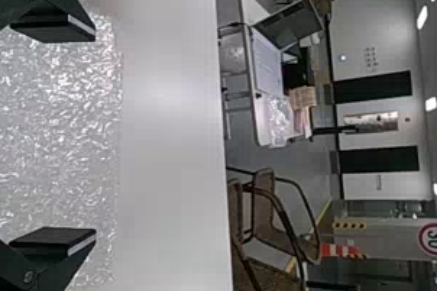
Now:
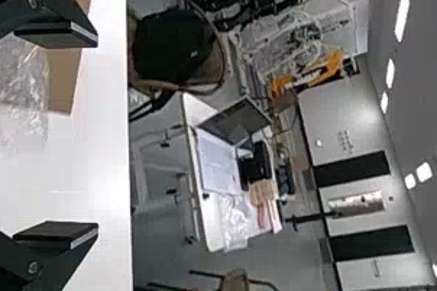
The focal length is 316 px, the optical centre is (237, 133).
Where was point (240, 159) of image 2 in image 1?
[284, 64]
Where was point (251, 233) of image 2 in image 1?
[288, 135]
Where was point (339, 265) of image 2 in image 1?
[344, 176]
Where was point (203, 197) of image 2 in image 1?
[256, 96]
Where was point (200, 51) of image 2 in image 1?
out of view
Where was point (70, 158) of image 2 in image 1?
[180, 42]
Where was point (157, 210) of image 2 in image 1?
hidden
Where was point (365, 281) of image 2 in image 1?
[366, 192]
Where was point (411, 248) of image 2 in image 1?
[417, 167]
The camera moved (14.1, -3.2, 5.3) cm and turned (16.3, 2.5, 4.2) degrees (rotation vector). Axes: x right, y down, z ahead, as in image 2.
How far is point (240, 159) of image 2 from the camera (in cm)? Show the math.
In image 1: (284, 64)
Lens distortion: small
Without the rotation = (284, 64) rotated by (-16.3, -2.5, -4.2) degrees = (267, 152)
Disparity in x = 267 - 240 = 27 px
Pixels from centre = 267 - 237 = 30 px
Depth = (focal length * move right - pixels from centre * move ahead) / disparity = (316 * 14.1 - 30 * 5.3) / 27 = (4455.6 - 159) / 27 = 4296.6 / 27 = 159.1 cm
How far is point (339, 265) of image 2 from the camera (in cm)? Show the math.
In image 1: (344, 176)
Lens distortion: small
Without the rotation = (344, 176) rotated by (-16.3, -2.5, -4.2) degrees = (343, 264)
Disparity in x = 343 - 339 = 4 px, too small to triangulate
Depth by eye: about 826.1 cm
